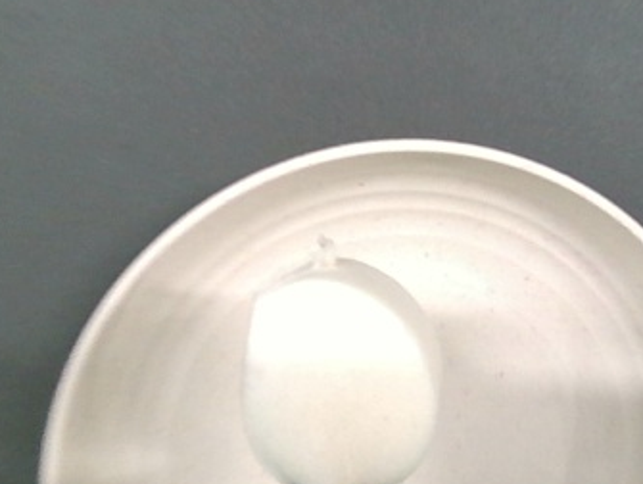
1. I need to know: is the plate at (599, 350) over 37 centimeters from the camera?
no
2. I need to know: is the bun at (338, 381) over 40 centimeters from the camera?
no
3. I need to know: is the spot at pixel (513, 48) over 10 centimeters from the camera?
yes
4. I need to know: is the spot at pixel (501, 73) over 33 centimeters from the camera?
no
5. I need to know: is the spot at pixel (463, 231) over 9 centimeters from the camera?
yes
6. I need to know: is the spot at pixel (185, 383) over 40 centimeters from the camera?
no
